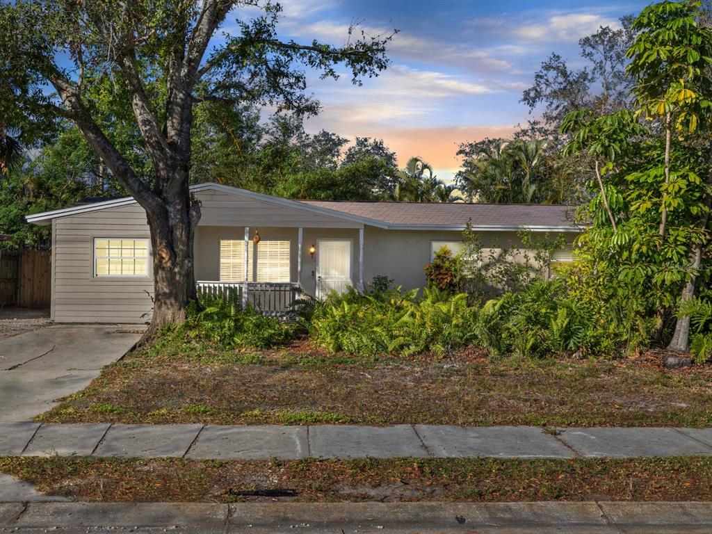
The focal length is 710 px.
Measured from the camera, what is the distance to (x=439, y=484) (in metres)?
5.82

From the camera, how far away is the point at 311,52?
47.4 ft

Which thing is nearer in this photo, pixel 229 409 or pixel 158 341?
pixel 229 409

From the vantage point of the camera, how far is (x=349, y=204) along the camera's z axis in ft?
68.5

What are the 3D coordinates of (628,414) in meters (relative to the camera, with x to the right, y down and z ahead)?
(3.19, 1.72, 8.32)

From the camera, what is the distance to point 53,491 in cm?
553

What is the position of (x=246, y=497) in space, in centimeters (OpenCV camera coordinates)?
(-84, 178, 548)

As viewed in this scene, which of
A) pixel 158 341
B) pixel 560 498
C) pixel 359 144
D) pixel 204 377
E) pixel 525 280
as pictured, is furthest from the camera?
pixel 359 144

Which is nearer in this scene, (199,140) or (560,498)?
(560,498)

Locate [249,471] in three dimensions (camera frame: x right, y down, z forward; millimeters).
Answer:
(-908, 1743, 6051)

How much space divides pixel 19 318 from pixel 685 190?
50.6ft

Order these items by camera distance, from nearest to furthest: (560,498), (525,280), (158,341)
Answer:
1. (560,498)
2. (158,341)
3. (525,280)

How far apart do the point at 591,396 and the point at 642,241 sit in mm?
3289

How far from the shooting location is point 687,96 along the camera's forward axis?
421 inches

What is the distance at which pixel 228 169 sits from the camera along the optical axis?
31734 millimetres

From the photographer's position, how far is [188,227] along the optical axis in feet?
44.6

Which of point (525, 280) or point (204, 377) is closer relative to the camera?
point (204, 377)

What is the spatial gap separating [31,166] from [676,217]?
25.1 meters

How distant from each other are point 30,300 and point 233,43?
37.6 feet

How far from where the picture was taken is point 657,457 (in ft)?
21.6

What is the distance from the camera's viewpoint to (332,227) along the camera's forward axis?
17328 mm

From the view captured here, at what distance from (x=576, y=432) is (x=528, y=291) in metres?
7.27

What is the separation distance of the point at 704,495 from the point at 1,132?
39.5ft
